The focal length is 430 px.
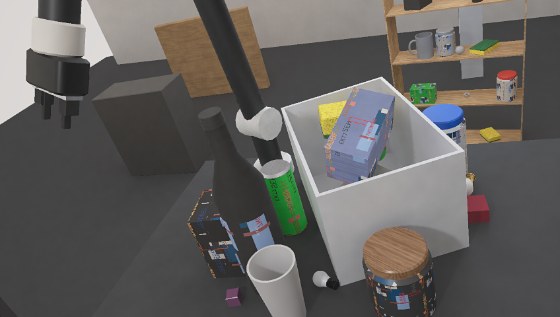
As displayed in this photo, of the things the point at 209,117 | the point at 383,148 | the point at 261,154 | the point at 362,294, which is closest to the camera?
the point at 209,117

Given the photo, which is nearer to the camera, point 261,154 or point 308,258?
point 308,258

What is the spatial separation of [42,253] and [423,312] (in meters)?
2.427

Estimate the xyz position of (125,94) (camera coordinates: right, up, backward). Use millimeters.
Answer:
(-914, 382, -2532)

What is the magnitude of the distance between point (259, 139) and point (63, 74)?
403 millimetres

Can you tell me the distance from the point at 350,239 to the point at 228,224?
170 mm

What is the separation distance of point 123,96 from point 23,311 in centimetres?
123.5

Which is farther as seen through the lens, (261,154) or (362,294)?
(261,154)

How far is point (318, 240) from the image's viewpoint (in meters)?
0.729

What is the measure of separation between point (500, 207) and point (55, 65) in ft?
2.232

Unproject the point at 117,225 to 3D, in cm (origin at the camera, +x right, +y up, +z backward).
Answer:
(-93.0, -38.3, -244.1)

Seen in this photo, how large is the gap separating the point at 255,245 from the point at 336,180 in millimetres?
306

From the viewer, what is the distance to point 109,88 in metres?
2.717

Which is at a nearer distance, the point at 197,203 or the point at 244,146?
the point at 197,203

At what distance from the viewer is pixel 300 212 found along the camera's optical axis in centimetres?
73.8

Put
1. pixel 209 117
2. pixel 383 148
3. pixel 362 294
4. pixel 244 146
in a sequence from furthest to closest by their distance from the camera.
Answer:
1. pixel 244 146
2. pixel 383 148
3. pixel 362 294
4. pixel 209 117

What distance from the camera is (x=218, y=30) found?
0.738m

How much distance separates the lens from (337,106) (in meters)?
0.762

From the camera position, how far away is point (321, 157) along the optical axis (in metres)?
0.867

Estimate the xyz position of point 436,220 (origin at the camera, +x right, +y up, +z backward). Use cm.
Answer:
(22.0, -8.8, -60.0)

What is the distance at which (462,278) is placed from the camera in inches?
23.27

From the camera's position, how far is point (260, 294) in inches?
22.13

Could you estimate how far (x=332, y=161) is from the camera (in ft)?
2.022
